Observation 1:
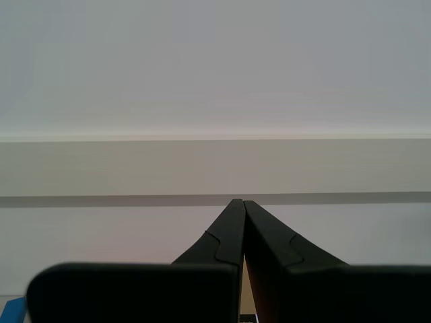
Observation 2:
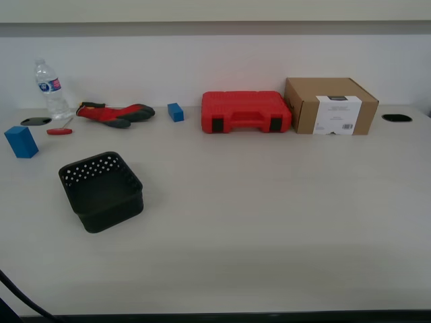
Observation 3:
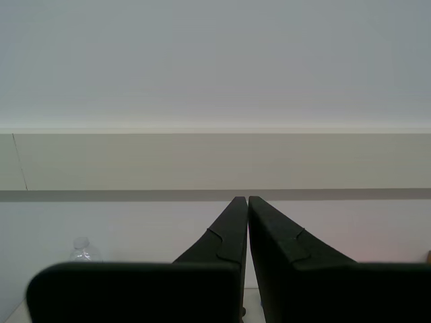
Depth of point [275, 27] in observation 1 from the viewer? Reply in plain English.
Somewhere near 383 mm.

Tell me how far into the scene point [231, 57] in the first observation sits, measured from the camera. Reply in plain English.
400 mm or so.

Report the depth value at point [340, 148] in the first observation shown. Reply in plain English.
Approximately 433 mm.

